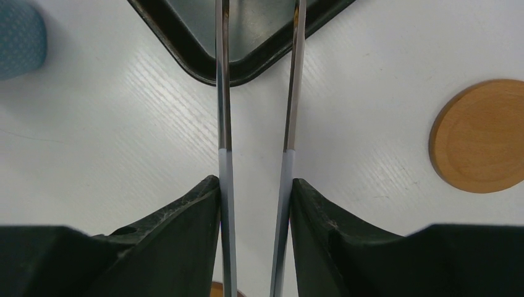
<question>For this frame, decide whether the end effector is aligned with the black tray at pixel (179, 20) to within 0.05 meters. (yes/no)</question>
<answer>No</answer>
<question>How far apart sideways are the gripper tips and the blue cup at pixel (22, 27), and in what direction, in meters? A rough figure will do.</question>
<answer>Left: 0.15 meters</answer>
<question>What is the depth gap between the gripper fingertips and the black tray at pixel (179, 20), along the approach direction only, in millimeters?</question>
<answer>About 110 millimeters</answer>
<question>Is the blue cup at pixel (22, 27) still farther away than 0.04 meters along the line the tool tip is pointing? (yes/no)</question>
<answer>Yes</answer>
